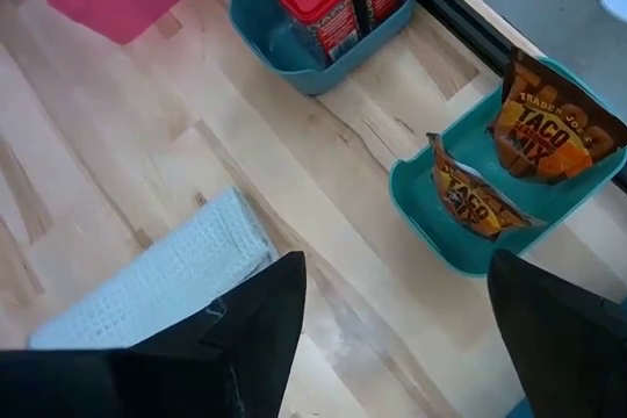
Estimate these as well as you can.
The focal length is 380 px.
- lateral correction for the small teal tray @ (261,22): Left
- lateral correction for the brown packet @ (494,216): Right
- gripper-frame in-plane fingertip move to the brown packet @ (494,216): Right: 6.2 centimeters, down: 2.8 centimeters
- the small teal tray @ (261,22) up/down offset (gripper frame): Up: 9.3 centimeters
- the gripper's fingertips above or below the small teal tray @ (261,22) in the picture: Below
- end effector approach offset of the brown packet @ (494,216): 11.0 centimeters
